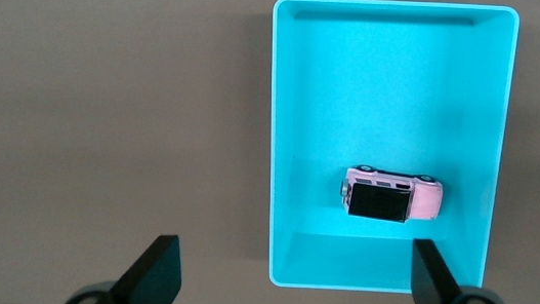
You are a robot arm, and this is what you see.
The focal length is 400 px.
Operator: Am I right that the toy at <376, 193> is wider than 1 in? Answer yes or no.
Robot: Yes
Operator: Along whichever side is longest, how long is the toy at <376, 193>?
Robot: 5.0 in
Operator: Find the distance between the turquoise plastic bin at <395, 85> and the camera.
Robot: 19.6 in
